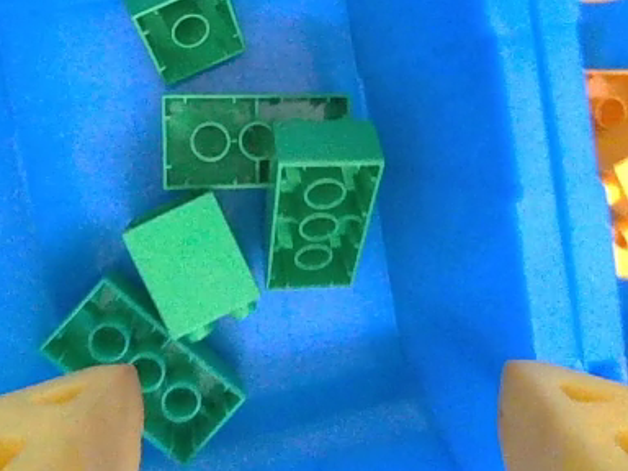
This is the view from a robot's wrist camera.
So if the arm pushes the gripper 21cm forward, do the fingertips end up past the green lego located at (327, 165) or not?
yep

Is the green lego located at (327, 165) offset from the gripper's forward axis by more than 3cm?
nope

